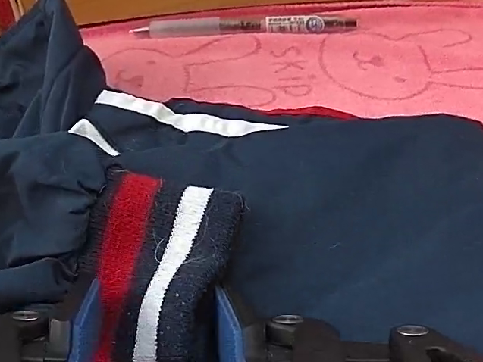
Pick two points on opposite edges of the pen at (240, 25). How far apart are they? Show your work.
Real span ≈ 13.8 cm
Opposite edges: (136, 28), (356, 22)
Apparent span = √((356 - 136)² + (28 - 22)²) = 220 px
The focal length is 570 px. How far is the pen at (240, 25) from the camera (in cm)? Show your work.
Distance = focal length × real span / apparent span = 570 × 13.8 / 220 = 35.8 cm
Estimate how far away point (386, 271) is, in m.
0.144
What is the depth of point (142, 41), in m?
0.350
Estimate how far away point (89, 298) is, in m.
0.113
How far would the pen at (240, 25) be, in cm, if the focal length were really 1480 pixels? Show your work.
Distance = focal length × real span / apparent span = 1480 × 13.8 / 220 = 92.8 cm
